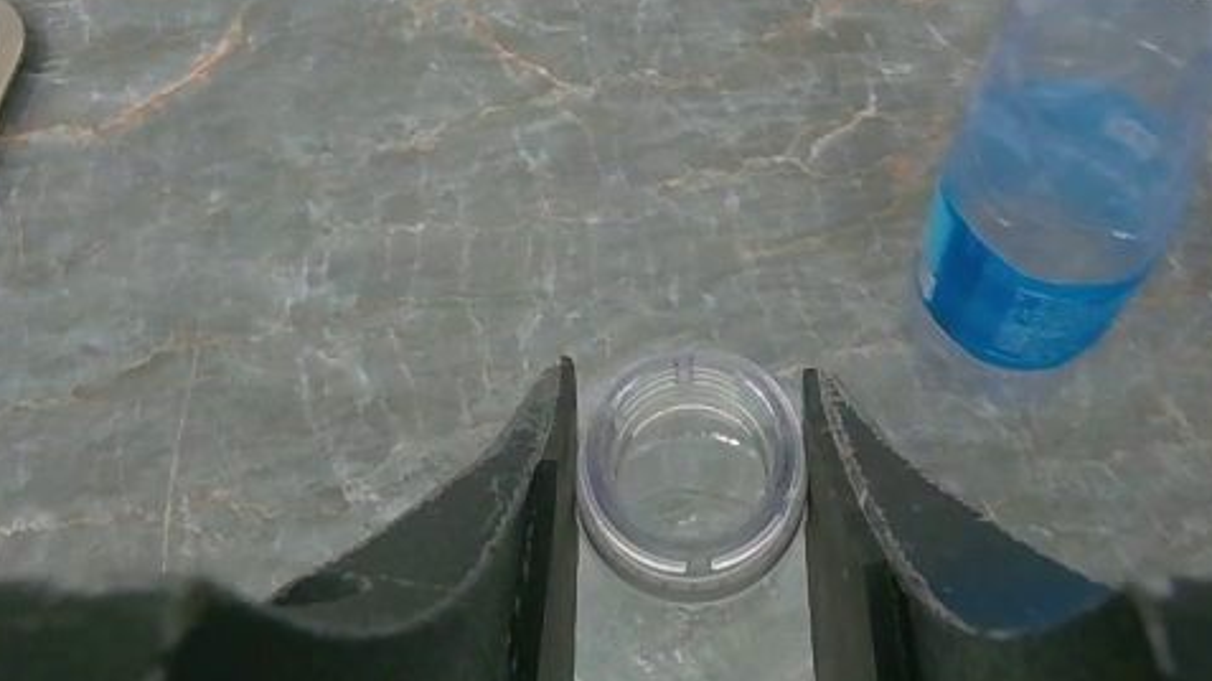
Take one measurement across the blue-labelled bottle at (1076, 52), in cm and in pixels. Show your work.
True span ≈ 4.6 cm
Edge pixels: (1004, 23), (1209, 105)
Span in pixels = √((1209 − 1004)² + (105 − 23)²) = 221 px
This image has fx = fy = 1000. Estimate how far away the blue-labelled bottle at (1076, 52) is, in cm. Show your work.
Depth = focal length × true span ÷ span in pixels = 1000 × 4.6 ÷ 221 = 20.8 cm
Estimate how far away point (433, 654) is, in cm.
6.0
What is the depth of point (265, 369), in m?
0.36
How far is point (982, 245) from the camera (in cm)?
25.7
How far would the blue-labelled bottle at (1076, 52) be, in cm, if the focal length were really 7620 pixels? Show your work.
Depth = focal length × true span ÷ span in pixels = 7620 × 4.6 ÷ 221 = 158.6 cm
